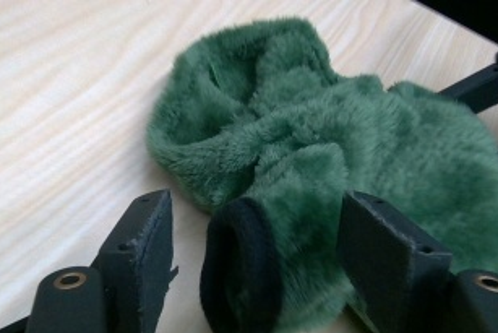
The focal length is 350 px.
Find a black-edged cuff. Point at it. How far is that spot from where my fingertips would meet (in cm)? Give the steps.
Where the fingertips would meet: pixel (255, 218), depth ~ 11.4 cm
Black-edged cuff: pixel (239, 276), depth ~ 12.1 cm
Forward = object depth - fingertip depth = 12.1 - 11.4 = 0.7 cm
Right of the fingertips ~ -0.5 cm
Down from the fingertips ~ 2.1 cm
Straight-line distance = sqrt(forward**2 + right**2 + down**2) = sqrt(0.7**2 + (-0.5)**2 + 2.1**2) = 2.3 cm
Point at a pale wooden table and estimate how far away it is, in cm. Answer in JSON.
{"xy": [4, 122], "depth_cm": 17.5}
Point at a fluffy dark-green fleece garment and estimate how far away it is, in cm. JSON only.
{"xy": [336, 137], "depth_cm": 14.3}
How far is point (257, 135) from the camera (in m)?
0.15
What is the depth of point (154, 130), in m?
0.18
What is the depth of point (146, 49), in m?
0.23
